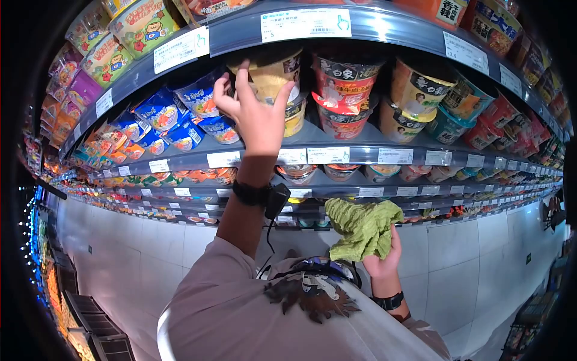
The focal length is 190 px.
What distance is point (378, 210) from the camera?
0.338 metres

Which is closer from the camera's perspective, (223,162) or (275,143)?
(275,143)

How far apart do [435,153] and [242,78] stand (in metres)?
0.464

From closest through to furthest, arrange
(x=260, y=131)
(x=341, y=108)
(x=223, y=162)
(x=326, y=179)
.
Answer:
(x=260, y=131)
(x=341, y=108)
(x=223, y=162)
(x=326, y=179)

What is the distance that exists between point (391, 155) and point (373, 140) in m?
0.057

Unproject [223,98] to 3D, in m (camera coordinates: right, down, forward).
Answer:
(-0.110, -0.126, 0.240)

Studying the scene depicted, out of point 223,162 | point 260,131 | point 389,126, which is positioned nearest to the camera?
point 260,131

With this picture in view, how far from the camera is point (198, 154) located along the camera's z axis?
46.3 cm

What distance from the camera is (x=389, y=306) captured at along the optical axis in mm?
317

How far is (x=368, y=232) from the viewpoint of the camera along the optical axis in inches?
13.41

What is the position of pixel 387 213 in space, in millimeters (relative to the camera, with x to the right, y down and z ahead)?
(185, 62, 345)

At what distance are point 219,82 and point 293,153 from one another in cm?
23.0

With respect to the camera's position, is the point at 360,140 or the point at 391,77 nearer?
the point at 391,77

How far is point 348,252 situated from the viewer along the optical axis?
1.096 ft

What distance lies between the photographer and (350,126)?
1.143 feet

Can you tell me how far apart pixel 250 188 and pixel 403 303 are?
447 mm

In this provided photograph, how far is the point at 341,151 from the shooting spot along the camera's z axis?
0.404 meters

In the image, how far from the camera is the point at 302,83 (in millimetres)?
324

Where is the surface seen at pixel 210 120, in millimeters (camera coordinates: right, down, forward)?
(-182, -130, 340)

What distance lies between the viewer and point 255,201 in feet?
1.066

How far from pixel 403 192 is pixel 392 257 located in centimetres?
38.5

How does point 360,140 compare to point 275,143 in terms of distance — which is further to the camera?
point 360,140

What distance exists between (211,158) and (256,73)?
27.4cm
